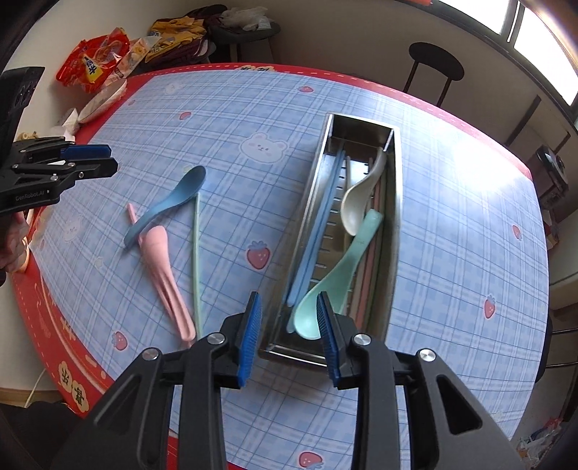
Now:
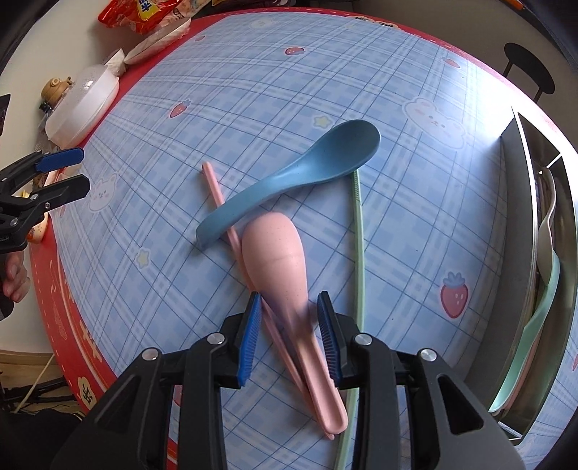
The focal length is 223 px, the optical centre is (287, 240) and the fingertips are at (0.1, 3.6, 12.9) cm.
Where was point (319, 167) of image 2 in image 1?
[178, 196]
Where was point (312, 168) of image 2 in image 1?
[175, 198]
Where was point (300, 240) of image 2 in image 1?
[166, 236]
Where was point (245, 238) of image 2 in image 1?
[143, 239]
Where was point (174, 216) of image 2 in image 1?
[114, 236]
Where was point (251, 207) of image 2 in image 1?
[146, 223]
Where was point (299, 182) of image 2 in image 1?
[167, 206]
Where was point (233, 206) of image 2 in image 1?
[138, 223]
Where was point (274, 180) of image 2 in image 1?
[155, 208]
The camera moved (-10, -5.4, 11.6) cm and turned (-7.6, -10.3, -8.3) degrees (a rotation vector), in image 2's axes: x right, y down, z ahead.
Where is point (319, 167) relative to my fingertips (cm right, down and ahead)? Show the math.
In image 1: (178, 196)
Lens distortion: too large to triangulate
Estimated depth ≈ 13.9 cm
Right of the camera ≈ 2.1 cm
Down from the camera ≈ -4.8 cm
From the fingertips = (right, down, depth) − fingertips = (2.1, -4.8, 13.9) − (0.1, 3.6, 12.9) = (2.0, -8.4, 1.0) cm
Is that point where the fingertips would close? no
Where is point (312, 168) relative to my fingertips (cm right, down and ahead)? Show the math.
In image 1: (175, 198)
Lens distortion: too large to triangulate
Estimated depth ≈ 14.0 cm
Right of the camera ≈ 1.6 cm
Down from the camera ≈ -4.7 cm
From the fingertips = (right, down, depth) − fingertips = (1.6, -4.7, 14.0) − (0.1, 3.6, 12.9) = (1.5, -8.3, 1.1) cm
Is that point where the fingertips would close? no
